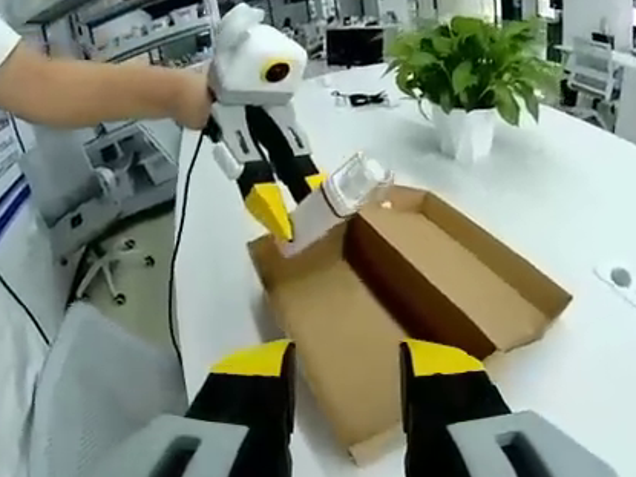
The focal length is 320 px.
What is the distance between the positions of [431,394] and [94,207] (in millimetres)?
2081

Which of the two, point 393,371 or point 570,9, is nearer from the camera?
point 393,371

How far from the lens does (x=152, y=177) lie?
2.220 meters

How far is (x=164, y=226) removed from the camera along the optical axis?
2.169 metres

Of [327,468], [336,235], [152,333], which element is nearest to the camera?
[327,468]

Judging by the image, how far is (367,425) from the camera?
29.2 centimetres

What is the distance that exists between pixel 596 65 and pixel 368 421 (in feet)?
11.098

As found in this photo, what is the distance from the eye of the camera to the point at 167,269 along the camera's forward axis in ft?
5.862

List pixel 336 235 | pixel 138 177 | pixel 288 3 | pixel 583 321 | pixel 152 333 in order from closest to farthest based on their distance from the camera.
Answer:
pixel 583 321
pixel 336 235
pixel 152 333
pixel 138 177
pixel 288 3

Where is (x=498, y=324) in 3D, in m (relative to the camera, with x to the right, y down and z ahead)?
(0.178, 0.091, 0.281)

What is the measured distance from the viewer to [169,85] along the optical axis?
0.264 meters

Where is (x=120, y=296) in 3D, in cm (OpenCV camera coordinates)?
(-117.6, 37.5, 164.6)

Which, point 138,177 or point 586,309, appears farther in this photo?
point 138,177

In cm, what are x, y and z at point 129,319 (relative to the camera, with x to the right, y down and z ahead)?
(-103.6, 46.9, 152.2)

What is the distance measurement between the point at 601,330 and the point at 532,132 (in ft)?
2.098

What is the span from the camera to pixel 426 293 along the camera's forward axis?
33.7 cm

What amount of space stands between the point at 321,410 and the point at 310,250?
0.225m

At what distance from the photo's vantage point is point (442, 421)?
6.4cm

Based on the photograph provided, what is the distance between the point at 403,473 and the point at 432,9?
698.7cm

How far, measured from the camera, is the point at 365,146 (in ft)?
2.630

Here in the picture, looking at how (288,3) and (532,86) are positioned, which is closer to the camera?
(532,86)

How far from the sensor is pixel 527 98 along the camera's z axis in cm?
52.3

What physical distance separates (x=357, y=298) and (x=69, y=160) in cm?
217.5
